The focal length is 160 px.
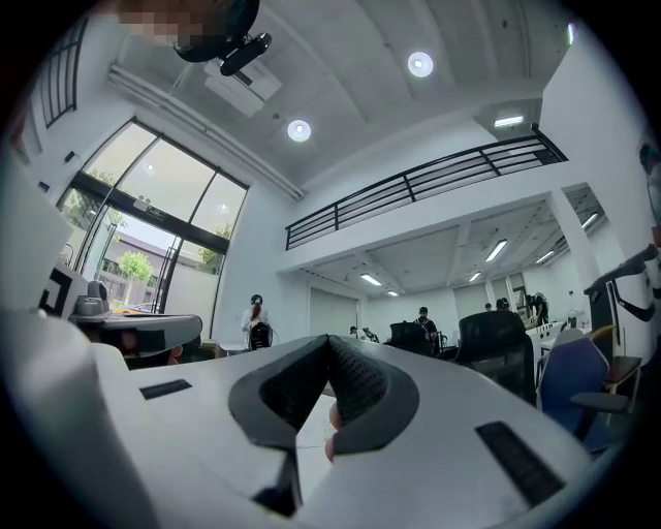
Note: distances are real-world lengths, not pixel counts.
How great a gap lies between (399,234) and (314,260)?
1.57m

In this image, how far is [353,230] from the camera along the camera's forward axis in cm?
251.7

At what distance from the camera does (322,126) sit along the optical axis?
3.42 m

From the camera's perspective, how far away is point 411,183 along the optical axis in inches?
92.98

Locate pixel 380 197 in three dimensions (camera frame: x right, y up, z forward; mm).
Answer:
(871, 1133, 2629)

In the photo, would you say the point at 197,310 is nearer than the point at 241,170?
Yes

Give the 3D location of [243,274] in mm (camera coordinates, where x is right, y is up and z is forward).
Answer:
(-1741, -268, 2795)

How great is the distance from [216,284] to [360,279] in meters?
3.83

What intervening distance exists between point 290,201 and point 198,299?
343.6cm

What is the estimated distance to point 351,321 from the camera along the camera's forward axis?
575.8cm

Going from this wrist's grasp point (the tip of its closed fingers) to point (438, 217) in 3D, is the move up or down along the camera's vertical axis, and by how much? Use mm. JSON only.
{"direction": "up", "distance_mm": 622}

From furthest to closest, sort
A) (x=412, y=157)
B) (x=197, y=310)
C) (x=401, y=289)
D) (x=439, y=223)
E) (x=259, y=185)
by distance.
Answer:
1. (x=401, y=289)
2. (x=259, y=185)
3. (x=412, y=157)
4. (x=197, y=310)
5. (x=439, y=223)

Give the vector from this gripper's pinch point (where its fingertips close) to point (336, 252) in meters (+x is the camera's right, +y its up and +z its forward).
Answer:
(0.073, 0.189, 2.508)

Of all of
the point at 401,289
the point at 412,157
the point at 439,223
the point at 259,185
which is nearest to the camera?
the point at 439,223

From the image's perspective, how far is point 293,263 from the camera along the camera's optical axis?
316.6 centimetres

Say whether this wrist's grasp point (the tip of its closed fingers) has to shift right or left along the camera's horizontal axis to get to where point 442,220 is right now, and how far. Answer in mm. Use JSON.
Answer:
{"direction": "right", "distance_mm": 1443}

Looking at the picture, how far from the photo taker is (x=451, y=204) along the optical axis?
1702 mm

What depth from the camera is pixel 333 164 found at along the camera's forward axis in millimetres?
3536

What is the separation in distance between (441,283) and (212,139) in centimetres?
825.2

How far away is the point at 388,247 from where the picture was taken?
2.92 meters

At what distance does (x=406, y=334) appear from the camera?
1104 millimetres

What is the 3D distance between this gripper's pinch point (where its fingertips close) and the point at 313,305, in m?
4.42

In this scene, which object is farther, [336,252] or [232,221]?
[232,221]

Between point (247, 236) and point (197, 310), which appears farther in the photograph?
point (247, 236)

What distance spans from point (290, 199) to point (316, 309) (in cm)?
332.3

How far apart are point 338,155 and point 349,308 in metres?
5.14

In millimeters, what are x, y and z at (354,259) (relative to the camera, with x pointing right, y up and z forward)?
(501, 17, 3435)
